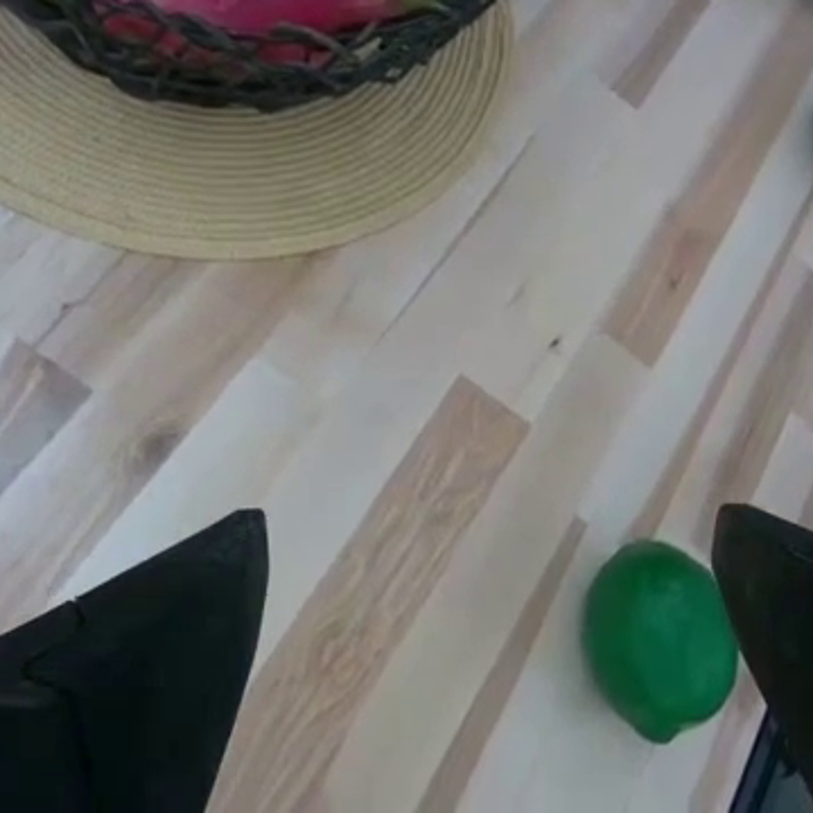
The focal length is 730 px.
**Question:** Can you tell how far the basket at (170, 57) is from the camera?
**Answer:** Depth: 29.5 cm.

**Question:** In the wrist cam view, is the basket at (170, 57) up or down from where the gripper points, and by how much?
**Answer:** Should be 9.1 cm up.

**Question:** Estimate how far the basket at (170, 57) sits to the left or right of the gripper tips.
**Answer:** Maybe 11.4 cm left.

